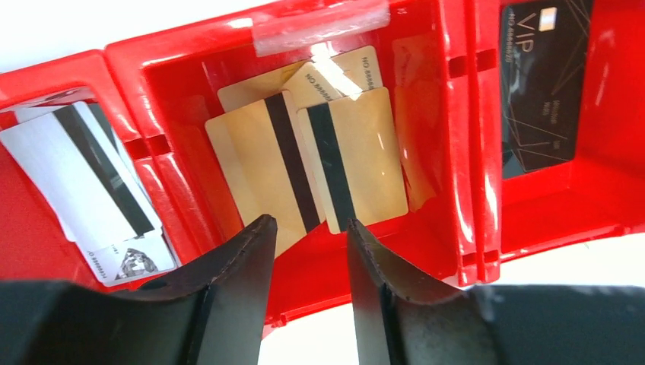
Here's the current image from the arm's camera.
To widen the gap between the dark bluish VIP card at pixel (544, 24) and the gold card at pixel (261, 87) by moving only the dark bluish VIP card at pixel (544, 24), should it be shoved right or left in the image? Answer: Right.
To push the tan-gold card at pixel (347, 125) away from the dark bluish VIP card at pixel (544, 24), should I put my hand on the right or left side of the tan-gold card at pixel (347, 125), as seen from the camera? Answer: Right.
